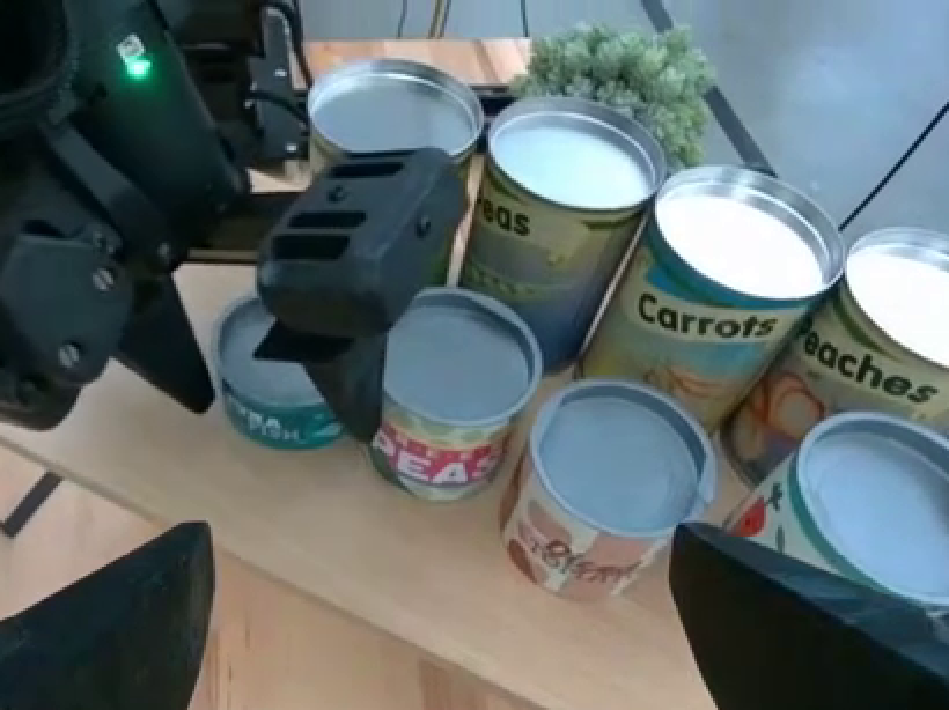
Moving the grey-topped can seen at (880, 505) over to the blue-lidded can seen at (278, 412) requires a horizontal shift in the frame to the left.
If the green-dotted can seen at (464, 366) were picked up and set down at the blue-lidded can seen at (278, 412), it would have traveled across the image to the left.
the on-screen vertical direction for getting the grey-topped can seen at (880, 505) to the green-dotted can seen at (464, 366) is up
